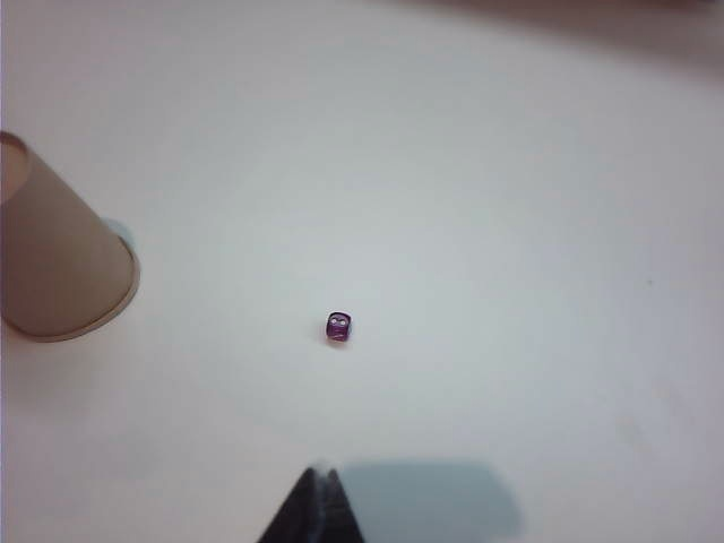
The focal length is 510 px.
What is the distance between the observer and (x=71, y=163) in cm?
34.3

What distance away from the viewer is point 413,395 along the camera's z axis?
0.269 m

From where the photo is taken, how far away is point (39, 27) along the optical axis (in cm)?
41.4

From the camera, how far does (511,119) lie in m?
0.373

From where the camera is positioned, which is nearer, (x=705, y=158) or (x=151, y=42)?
(x=705, y=158)

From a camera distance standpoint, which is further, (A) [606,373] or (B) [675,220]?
(B) [675,220]

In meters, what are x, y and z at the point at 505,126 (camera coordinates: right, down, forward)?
(0.098, -0.103, 0.370)

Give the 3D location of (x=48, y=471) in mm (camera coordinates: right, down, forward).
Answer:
(-153, 96, 246)

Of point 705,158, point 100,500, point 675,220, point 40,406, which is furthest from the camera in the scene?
point 705,158

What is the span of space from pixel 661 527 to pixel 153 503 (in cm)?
23.6

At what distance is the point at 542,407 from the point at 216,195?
0.762ft

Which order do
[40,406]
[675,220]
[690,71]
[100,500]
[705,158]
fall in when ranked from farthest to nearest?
[690,71]
[705,158]
[675,220]
[40,406]
[100,500]

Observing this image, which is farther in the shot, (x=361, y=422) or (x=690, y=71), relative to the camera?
(x=690, y=71)

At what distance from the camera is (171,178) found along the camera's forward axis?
1.111 feet

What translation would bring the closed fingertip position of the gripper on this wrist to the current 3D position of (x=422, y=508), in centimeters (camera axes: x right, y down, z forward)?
(3.4, 7.4, 14.6)

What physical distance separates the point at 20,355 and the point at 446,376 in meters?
0.227

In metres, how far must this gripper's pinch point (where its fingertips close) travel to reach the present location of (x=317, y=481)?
0.165

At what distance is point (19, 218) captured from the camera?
0.717ft

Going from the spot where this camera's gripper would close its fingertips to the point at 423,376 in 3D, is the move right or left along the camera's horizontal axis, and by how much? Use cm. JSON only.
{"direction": "right", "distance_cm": 3.8}

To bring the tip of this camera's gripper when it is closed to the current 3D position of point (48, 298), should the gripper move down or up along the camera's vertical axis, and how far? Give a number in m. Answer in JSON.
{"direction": "up", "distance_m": 0.023}

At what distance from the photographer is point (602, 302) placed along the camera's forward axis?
29.9cm

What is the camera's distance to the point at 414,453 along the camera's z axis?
254mm

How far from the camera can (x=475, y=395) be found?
0.270 metres

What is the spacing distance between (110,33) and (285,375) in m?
0.324

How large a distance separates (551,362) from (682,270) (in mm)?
108

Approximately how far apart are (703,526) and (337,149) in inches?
11.56

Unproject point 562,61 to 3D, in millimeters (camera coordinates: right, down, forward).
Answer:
(153, -164, 407)
